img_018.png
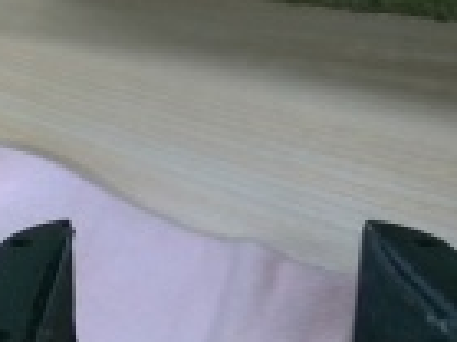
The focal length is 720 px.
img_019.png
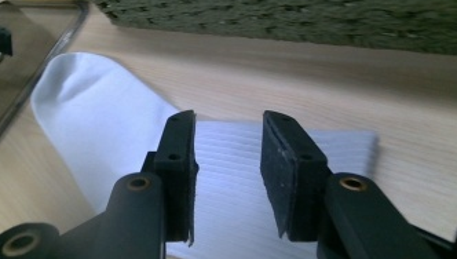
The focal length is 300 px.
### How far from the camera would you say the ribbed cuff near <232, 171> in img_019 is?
The depth is 15.2cm.

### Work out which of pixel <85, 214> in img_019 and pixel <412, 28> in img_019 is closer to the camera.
Pixel <412, 28> in img_019.

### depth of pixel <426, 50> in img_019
Somewhere near 14.0cm.

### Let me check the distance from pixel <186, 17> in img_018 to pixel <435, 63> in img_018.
Just about 7.9cm.

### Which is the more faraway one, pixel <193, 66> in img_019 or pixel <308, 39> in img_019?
Farther: pixel <193, 66> in img_019

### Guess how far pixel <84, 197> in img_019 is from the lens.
19.2cm, roughly.

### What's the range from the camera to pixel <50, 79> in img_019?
About 24.1cm from the camera.

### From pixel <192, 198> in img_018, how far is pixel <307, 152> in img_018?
They're about 3.2cm apart.

